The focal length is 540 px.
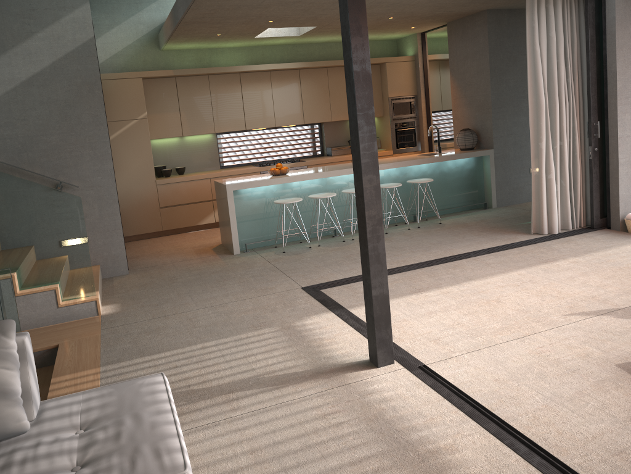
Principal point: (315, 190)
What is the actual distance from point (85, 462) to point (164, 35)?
7.07 m

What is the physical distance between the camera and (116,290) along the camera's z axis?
5.86m

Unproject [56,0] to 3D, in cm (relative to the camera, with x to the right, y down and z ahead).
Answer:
(-284, -209, 597)

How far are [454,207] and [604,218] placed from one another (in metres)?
2.13

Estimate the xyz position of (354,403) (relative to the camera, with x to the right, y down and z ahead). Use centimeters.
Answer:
(22, 121, 310)

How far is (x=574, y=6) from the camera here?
6.30 metres

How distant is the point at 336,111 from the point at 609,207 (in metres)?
4.78

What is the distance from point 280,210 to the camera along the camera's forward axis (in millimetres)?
7293

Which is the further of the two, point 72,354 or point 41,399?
point 72,354

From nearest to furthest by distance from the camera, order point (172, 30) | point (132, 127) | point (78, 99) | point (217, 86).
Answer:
point (78, 99), point (172, 30), point (132, 127), point (217, 86)

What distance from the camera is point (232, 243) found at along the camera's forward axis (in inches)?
275

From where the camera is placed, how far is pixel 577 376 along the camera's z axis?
321 cm

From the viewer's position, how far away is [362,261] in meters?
3.51

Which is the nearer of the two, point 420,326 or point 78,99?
point 420,326

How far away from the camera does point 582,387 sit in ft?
10.1

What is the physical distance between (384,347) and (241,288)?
231cm

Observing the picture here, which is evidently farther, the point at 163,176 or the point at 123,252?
the point at 163,176

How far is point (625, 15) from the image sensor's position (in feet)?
20.0

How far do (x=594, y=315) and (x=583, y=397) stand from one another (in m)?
1.26

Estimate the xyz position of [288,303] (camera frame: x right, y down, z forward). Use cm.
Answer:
(-24, 101, 490)

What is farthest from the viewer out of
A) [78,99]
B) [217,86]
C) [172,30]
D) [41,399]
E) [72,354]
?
[217,86]

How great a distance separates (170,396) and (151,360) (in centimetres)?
149

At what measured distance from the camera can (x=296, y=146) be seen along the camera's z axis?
397 inches
